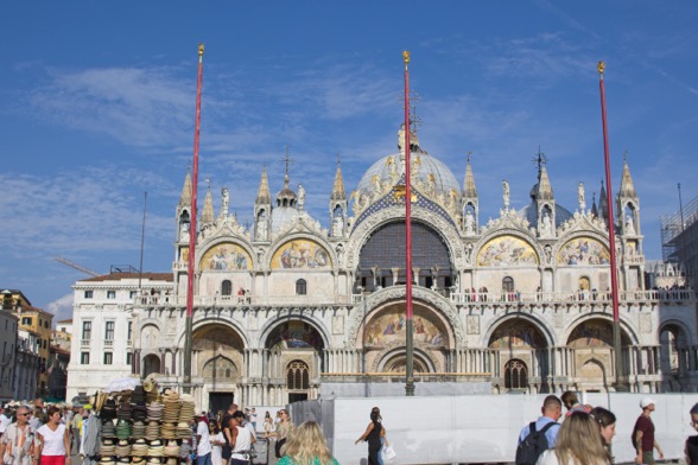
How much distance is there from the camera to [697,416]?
268 inches

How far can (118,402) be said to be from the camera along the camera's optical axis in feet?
52.1

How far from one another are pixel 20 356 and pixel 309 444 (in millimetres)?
75870

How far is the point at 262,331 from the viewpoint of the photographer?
1872 inches

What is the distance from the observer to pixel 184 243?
50.5m

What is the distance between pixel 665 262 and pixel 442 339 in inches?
808

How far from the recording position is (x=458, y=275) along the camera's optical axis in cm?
4814

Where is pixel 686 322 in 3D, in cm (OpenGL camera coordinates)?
(1828, -485, -4551)

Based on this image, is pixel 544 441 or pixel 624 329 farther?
pixel 624 329

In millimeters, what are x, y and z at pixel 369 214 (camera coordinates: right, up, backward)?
(1219, 1072, -49811)

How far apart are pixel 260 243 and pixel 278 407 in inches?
400

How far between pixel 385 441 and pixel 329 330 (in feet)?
93.5

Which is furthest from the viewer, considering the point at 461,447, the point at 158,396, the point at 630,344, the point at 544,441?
the point at 630,344

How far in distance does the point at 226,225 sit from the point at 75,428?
2044 cm

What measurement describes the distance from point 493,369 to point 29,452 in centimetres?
3529

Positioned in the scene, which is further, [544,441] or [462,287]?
[462,287]

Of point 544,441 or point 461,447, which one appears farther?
point 461,447

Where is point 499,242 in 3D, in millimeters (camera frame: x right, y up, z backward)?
(8644, -583, -48787)

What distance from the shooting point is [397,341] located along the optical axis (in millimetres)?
47105

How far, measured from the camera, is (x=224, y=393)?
49.0m

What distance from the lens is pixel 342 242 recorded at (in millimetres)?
49040

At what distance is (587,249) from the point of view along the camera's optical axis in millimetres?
48174

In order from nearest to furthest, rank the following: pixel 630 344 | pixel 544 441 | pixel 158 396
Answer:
pixel 544 441 < pixel 158 396 < pixel 630 344
